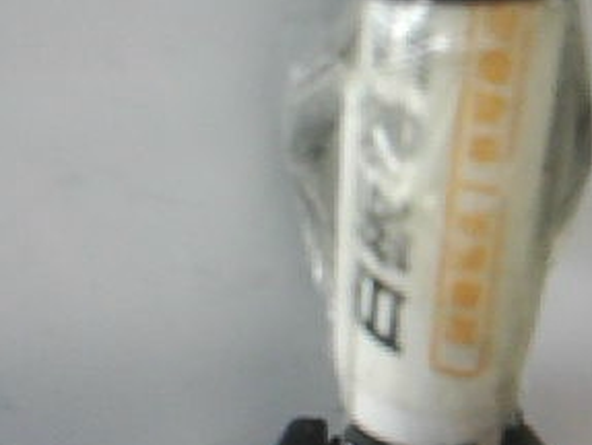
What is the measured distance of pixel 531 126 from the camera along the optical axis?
7.9 cm

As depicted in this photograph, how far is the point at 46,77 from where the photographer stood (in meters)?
0.109

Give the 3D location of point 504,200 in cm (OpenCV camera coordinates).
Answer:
(1.7, -0.2, 8.1)

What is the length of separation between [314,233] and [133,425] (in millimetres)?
48

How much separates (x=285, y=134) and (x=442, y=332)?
1.15 inches

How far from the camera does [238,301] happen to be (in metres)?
0.125

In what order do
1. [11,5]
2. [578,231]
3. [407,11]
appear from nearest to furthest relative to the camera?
1. [407,11]
2. [11,5]
3. [578,231]

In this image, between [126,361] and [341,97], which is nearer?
[341,97]

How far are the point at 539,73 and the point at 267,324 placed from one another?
6.0 centimetres

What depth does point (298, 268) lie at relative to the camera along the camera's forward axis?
12.4cm

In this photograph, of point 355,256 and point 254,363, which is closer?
point 355,256

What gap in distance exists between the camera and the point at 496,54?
0.076 metres

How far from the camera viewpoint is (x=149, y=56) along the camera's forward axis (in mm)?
109

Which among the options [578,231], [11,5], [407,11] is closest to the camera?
[407,11]

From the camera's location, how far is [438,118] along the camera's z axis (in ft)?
0.257

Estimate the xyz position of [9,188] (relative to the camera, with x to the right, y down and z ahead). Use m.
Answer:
(-0.031, -0.004, 0.115)

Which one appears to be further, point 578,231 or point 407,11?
point 578,231

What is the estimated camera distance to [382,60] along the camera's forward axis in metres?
0.079

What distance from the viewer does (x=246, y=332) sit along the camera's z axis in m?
0.127

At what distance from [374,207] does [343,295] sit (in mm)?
11

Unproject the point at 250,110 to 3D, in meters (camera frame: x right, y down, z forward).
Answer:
(-0.005, -0.012, 0.113)
